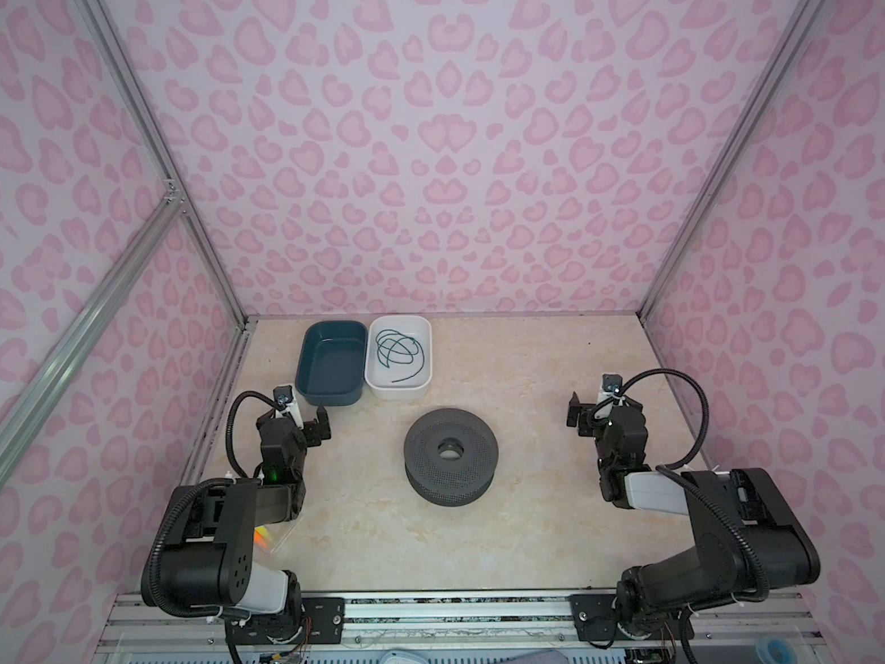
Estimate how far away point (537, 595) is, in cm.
77.9
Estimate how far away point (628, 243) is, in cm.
109.1
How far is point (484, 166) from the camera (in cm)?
94.4
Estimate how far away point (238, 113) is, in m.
0.850
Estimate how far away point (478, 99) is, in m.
0.842
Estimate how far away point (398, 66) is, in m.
0.799
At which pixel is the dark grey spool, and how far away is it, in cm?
(450, 454), 94.8 cm
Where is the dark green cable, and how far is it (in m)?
(392, 345), 1.150 m
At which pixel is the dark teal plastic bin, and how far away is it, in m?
(334, 357), 1.141 m
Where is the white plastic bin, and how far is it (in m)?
(398, 353), 1.095 m
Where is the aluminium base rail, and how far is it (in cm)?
(122, 621), 76.9 cm
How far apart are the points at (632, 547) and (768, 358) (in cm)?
46.5
